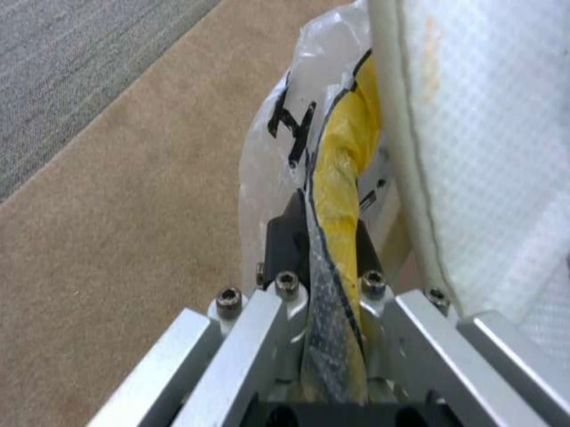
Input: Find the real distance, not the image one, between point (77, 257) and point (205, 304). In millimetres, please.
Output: 189
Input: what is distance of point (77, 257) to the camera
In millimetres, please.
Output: 408
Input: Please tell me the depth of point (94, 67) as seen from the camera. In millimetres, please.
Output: 567
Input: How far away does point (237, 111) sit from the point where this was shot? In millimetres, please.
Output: 606
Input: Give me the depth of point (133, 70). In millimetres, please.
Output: 589
